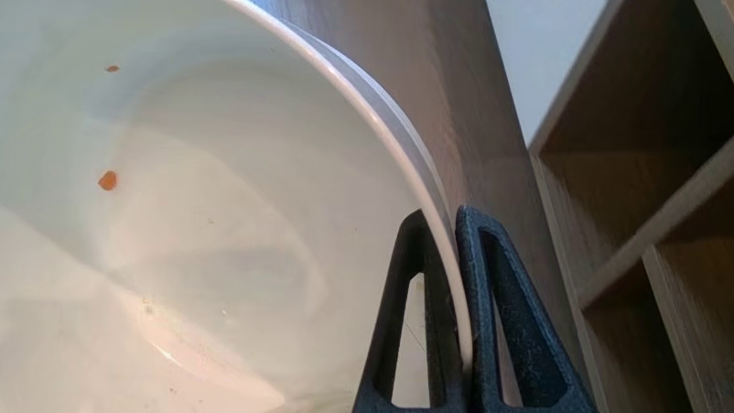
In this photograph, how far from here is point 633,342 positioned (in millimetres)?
504

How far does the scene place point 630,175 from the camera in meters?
0.605

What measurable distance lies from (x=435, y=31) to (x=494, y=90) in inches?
5.25

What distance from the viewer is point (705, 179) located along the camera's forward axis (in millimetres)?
366

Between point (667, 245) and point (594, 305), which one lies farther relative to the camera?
point (594, 305)

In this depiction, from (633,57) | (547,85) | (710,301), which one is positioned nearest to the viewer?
(710,301)

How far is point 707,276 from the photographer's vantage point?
40.3 centimetres

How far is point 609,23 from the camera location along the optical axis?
472 mm

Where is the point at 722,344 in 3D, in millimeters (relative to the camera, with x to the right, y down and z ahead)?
(241, 93, 379)

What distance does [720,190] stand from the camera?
1.172 feet

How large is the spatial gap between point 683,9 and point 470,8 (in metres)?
0.514

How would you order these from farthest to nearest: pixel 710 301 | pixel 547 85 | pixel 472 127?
pixel 472 127 > pixel 547 85 > pixel 710 301

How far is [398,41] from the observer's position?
87.6cm

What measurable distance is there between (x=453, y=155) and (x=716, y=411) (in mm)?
481

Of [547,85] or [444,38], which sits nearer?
[547,85]

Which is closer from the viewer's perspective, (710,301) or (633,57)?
(710,301)

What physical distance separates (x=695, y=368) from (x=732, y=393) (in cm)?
2.6

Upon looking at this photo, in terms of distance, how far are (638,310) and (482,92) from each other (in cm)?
42.3

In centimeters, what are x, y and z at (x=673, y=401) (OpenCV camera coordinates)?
(26.1, 16.7, 47.8)

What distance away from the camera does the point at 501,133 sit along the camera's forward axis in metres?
0.810

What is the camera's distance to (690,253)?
0.412 metres

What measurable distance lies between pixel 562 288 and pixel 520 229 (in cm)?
9.2

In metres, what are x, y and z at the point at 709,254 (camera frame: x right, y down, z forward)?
(0.248, 0.034, 0.410)
